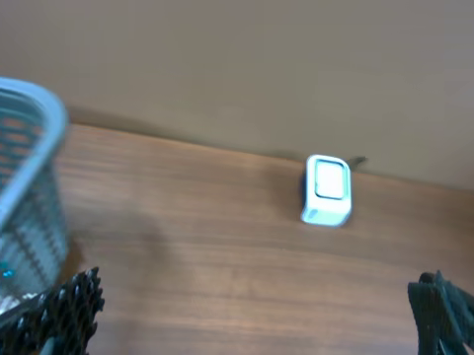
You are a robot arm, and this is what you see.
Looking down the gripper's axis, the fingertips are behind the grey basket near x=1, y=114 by 26.1 centimeters.
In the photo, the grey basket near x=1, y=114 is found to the left of the gripper.
